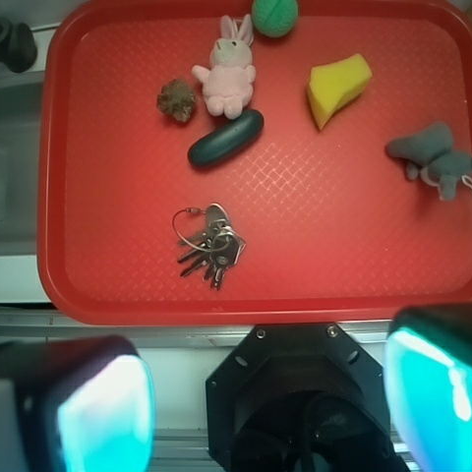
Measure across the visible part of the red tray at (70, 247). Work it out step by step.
True span ≈ 25.7 cm
Edge pixels: (271, 41), (271, 322)
Span in the image = 322 − 41 = 281 px
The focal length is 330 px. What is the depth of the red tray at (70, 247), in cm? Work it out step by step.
Depth = focal length × true span ÷ span in the image = 330 × 25.7 ÷ 281 = 30.2 cm
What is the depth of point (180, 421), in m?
0.28
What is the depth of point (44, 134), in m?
0.28
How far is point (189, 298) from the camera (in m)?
0.28
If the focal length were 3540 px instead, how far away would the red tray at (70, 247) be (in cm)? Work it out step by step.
Depth = focal length × true span ÷ span in the image = 3540 × 25.7 ÷ 281 = 323.8 cm
